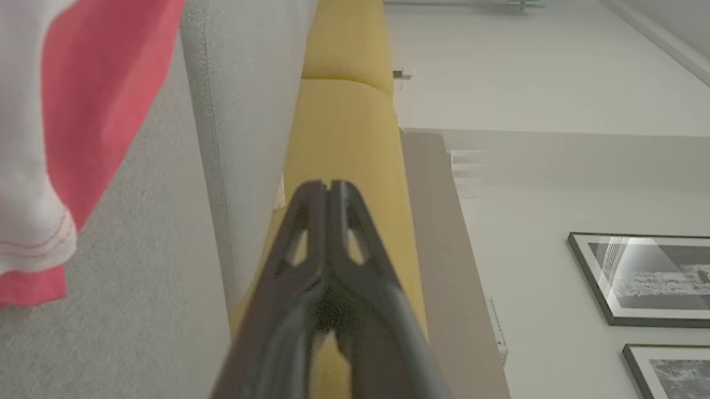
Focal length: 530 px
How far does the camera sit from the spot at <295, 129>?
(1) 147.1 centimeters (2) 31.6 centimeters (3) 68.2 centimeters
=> (1) 147.1 centimeters
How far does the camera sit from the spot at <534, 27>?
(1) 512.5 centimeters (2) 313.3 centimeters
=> (2) 313.3 centimeters
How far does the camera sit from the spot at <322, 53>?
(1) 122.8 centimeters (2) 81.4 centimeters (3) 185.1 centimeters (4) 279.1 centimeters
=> (3) 185.1 centimeters
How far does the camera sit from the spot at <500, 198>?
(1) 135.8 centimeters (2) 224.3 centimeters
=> (2) 224.3 centimeters
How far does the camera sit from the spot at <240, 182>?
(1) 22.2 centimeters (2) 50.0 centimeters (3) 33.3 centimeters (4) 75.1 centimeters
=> (4) 75.1 centimeters
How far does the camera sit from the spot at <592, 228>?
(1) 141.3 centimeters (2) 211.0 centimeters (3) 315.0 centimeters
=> (2) 211.0 centimeters
